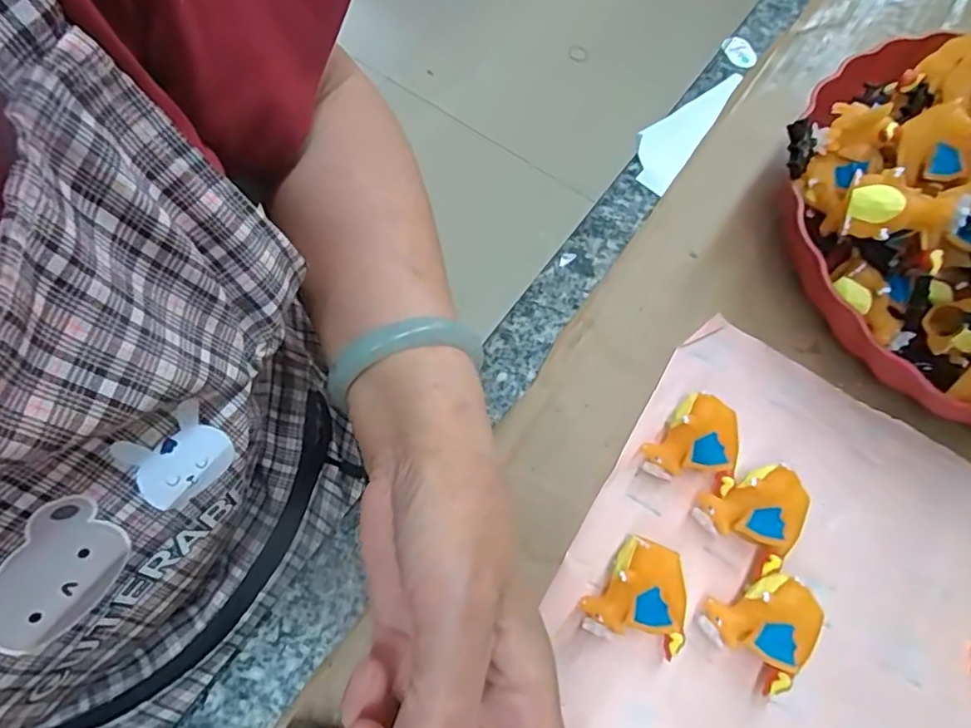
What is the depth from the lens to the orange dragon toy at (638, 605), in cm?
25.0
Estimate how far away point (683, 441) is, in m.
0.26
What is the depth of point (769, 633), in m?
0.23
